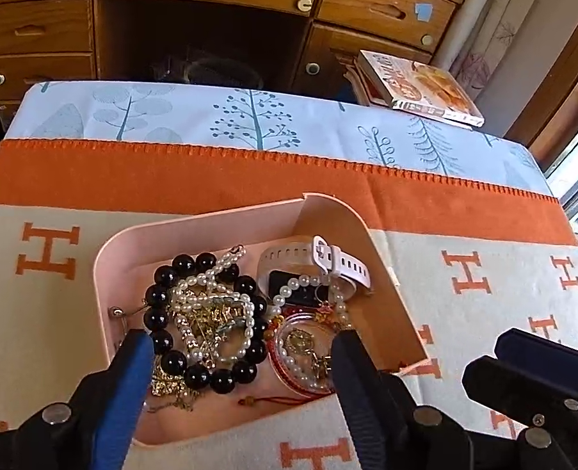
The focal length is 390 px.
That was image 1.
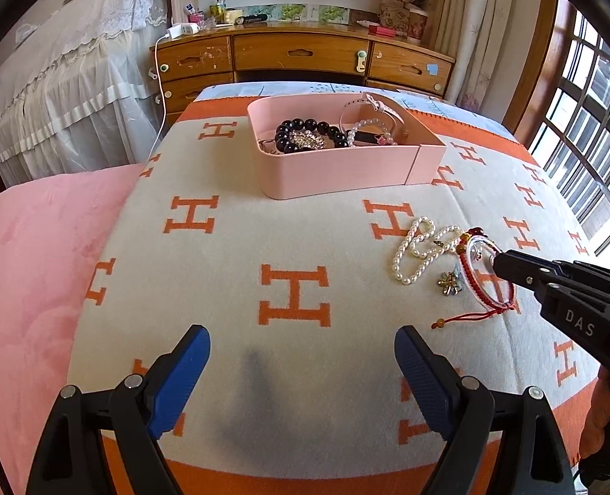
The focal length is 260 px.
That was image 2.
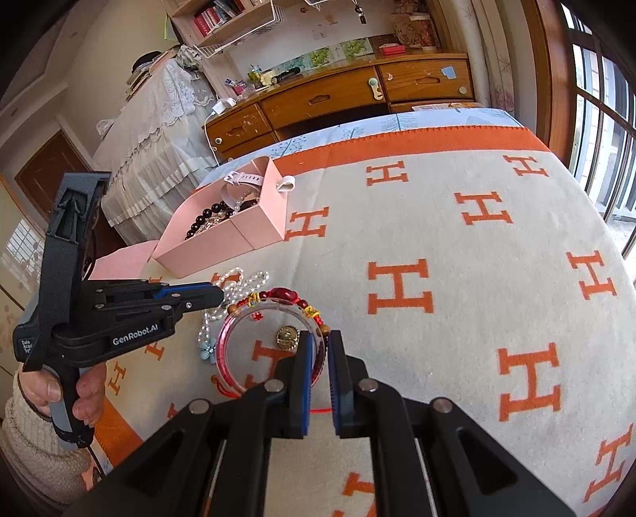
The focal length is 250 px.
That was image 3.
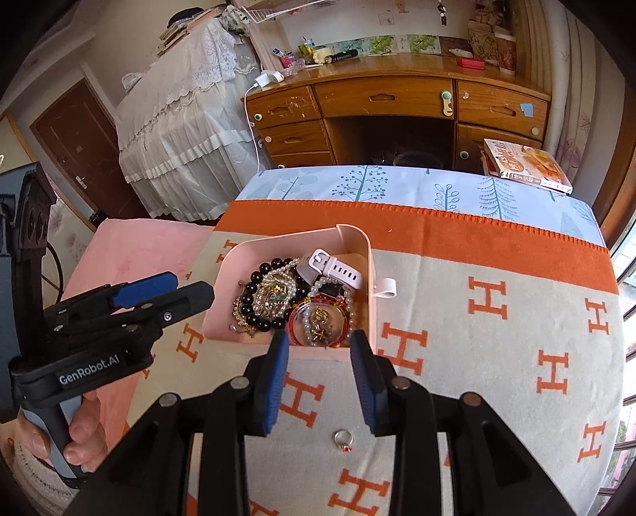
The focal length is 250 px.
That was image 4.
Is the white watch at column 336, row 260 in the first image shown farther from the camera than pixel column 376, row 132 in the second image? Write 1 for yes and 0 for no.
0
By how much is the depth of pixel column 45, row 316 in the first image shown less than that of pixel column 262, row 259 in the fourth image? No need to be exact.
9 centimetres
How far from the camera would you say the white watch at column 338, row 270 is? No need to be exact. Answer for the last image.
22 centimetres
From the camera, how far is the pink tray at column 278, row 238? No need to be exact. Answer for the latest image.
27 centimetres
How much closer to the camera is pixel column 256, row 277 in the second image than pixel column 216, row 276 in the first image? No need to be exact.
8 centimetres
